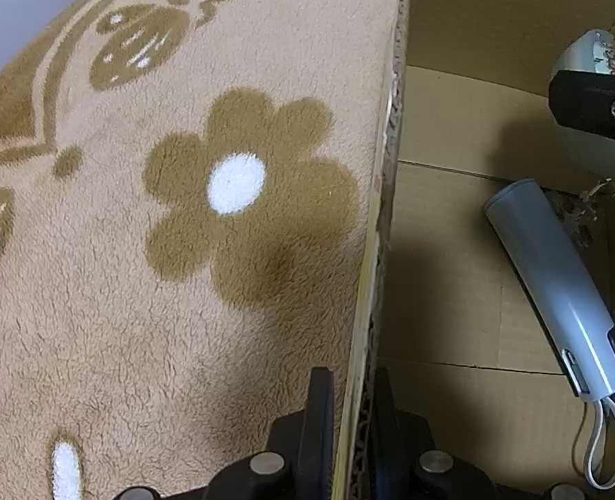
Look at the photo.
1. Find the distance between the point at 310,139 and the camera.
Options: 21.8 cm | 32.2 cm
21.8 cm
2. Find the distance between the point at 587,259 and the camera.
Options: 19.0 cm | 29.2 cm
19.0 cm
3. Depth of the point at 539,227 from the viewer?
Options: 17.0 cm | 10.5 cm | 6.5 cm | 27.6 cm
17.0 cm
